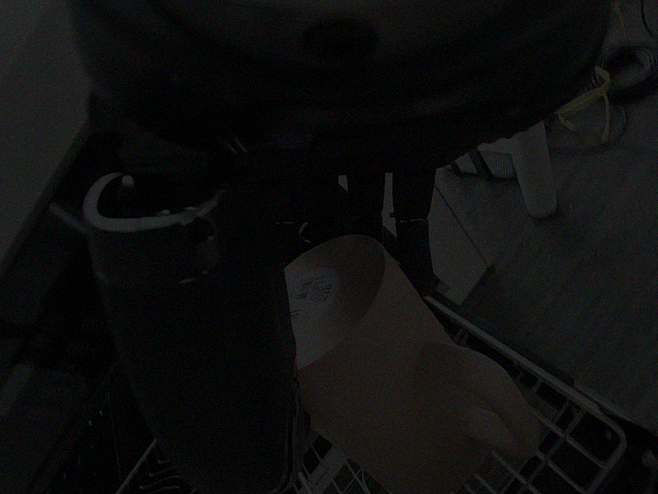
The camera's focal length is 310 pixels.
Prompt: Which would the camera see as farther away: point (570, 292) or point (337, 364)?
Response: point (570, 292)

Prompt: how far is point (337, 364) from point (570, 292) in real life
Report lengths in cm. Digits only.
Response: 66.4

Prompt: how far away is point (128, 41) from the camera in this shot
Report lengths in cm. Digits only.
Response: 4.1

